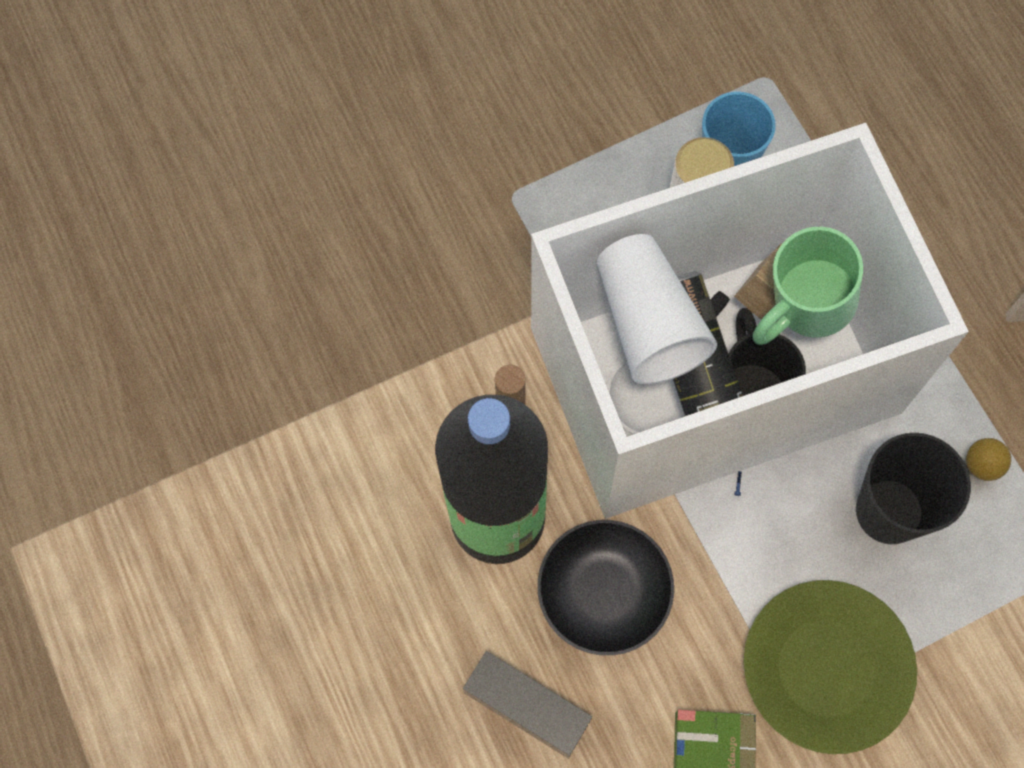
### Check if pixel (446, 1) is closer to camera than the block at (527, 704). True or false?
False.

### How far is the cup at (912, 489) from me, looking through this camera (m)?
1.34 meters.

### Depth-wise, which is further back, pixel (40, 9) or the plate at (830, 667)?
Pixel (40, 9).

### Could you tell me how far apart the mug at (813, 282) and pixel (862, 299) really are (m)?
0.08 meters.

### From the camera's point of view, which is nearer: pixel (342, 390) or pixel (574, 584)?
Pixel (574, 584).

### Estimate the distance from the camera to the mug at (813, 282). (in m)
1.28 meters.

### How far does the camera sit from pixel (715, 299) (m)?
1.39 meters.

